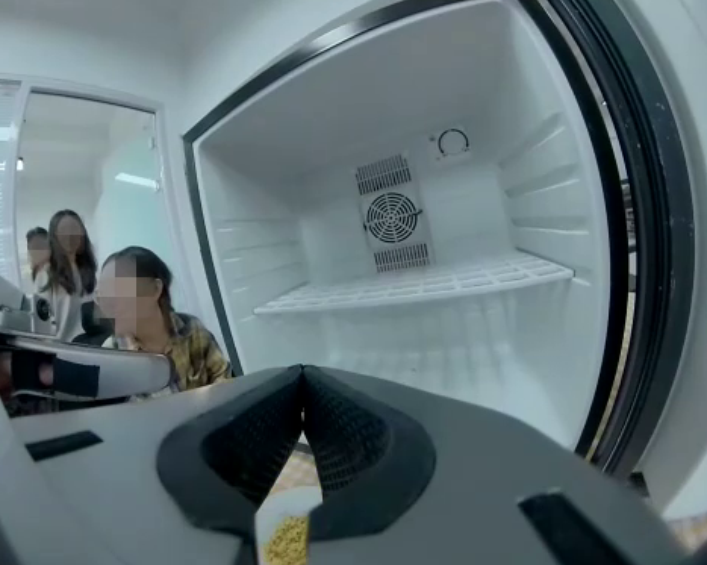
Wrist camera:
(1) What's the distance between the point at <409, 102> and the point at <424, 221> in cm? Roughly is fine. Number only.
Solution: 18
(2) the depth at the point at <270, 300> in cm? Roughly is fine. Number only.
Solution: 32
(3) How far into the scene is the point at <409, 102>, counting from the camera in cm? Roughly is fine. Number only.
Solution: 24
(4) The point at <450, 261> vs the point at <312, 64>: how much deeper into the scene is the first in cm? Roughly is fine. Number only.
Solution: 21
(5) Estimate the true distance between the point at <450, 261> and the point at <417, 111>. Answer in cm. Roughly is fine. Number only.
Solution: 23
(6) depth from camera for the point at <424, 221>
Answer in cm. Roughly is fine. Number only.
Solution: 35
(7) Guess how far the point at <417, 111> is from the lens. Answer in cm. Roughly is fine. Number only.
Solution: 27
